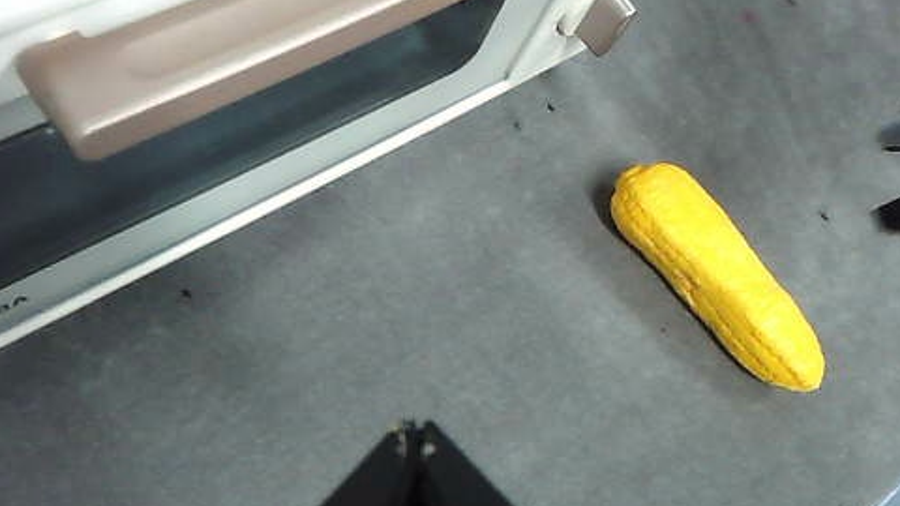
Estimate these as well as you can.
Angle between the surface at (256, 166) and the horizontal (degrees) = 87°
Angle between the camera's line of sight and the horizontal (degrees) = 61°
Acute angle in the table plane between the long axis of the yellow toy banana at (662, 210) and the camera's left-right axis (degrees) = 50°
